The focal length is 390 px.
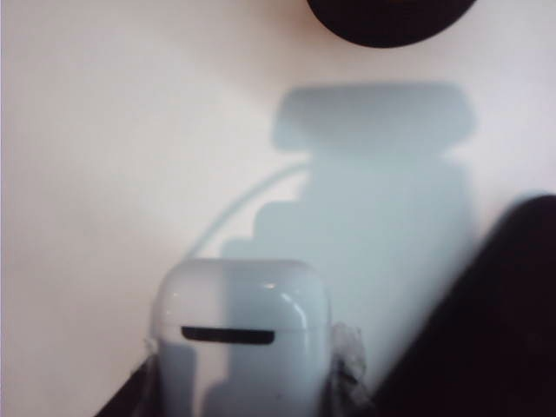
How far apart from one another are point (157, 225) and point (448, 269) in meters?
0.136

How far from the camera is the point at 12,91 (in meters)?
0.226

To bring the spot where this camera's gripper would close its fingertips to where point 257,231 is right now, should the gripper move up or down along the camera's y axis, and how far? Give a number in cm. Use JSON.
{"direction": "up", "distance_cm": 2.6}

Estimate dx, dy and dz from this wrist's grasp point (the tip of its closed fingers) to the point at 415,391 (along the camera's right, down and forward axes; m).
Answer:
(0.060, 0.033, 0.057)

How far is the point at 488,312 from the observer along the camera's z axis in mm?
148

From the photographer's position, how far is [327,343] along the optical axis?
3.77 inches

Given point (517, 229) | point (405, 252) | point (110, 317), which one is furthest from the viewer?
point (110, 317)

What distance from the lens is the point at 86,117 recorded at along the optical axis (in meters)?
0.213

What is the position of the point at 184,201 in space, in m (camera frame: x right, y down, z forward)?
(-0.049, -0.003, 0.195)

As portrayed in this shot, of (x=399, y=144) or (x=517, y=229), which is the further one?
(x=399, y=144)

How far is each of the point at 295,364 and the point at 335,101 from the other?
126mm

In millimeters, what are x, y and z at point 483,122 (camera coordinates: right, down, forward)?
(83, -35, 165)

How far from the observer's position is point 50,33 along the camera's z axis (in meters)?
0.223

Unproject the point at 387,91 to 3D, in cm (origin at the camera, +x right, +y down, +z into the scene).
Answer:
(4.7, -5.1, 17.6)

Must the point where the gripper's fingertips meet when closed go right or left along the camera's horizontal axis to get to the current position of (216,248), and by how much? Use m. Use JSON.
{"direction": "left", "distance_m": 0.023}

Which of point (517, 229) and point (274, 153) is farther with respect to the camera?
point (274, 153)

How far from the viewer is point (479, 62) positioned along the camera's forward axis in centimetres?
16.8

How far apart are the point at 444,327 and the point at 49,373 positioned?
194mm

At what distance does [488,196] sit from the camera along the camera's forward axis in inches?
6.38

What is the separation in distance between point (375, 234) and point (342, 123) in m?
0.052

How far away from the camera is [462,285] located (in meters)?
0.154

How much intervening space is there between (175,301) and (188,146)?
0.384ft

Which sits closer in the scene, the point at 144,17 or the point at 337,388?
the point at 337,388

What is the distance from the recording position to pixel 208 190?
0.192 meters

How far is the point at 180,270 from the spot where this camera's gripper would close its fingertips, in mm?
28

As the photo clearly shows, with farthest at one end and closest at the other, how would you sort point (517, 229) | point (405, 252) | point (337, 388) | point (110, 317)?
point (110, 317)
point (405, 252)
point (517, 229)
point (337, 388)

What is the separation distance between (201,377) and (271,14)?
0.167 m
